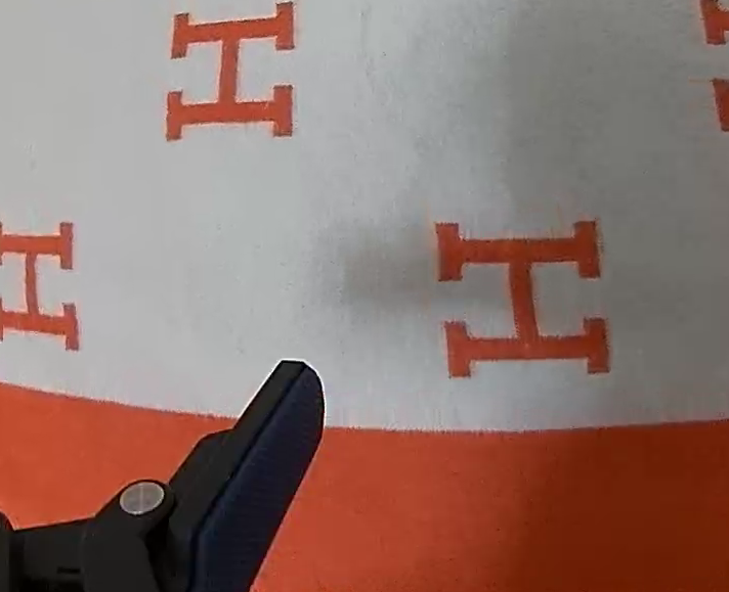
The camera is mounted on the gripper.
> am i right that the point at [710, 105] is further from camera than the point at [181, 138]
Answer yes or no.
no
> Any idea how far the point at [100, 220] is from the point at [325, 357]?
94 mm
> depth from camera for the point at [325, 357]
191 mm
> Is the point at [725, 576] at a shallower depth than the point at [100, 220]? Answer yes or no.
yes
> How far away does the point at [700, 130] sit from the point where this was shot?
163 mm
> how far apart the point at [612, 490] and the point at [710, 105]
122 mm
> what's the real distance the point at [181, 138] to the point at [725, 576]
227 mm
> Please report the distance between the lens and the point at [612, 490].
173 mm
